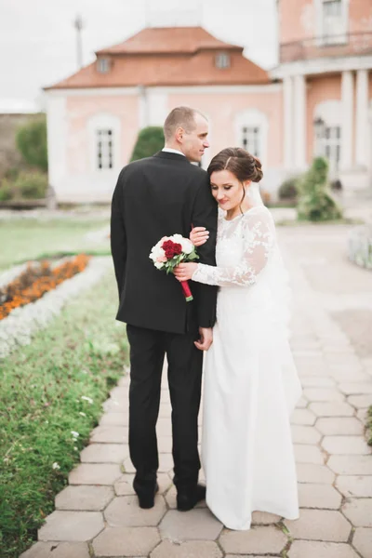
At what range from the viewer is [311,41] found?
2477 centimetres

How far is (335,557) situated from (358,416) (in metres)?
1.70

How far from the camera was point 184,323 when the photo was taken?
9.94ft

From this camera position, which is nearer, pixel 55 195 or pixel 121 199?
pixel 121 199

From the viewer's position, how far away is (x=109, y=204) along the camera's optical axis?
85.0 feet

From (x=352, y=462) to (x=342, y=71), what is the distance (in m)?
22.6

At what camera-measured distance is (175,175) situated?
2.94 m

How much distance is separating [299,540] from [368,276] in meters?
7.19

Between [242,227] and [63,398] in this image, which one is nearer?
[242,227]

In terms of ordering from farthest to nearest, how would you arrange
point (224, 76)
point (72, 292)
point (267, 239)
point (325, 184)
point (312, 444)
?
point (224, 76) > point (325, 184) > point (72, 292) > point (312, 444) > point (267, 239)

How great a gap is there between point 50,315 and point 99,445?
2947 millimetres

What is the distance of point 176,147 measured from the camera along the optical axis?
9.80 feet

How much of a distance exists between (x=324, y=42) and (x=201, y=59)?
5081 millimetres

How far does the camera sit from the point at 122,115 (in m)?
26.0

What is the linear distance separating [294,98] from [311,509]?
2355 centimetres

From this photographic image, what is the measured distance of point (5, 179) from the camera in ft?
101

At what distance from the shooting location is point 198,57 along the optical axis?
25.8 meters

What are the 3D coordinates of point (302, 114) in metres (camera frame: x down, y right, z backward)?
(-6.68, 4.75, -24.75)

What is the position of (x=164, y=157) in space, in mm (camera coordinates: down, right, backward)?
(-597, -108, -2992)

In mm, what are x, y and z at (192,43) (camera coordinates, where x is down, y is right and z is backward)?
(-10296, 264, -26547)

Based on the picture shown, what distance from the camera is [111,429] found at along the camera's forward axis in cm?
418

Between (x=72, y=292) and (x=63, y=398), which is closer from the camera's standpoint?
(x=63, y=398)

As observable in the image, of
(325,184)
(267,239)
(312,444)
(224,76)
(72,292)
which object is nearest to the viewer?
(267,239)
